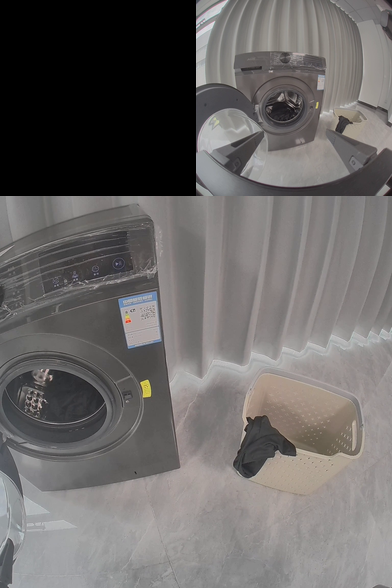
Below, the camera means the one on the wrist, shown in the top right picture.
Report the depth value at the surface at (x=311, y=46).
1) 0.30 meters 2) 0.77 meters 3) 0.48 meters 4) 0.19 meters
2) 0.77 meters
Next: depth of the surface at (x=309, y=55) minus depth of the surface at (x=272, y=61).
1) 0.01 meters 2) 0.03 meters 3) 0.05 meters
3) 0.05 meters
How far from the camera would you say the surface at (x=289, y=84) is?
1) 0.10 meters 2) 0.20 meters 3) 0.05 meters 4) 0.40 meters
4) 0.40 meters
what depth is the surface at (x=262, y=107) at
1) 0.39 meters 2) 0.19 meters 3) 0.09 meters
1) 0.39 meters
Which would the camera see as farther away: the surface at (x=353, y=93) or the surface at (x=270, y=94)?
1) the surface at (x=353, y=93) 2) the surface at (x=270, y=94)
1) the surface at (x=353, y=93)
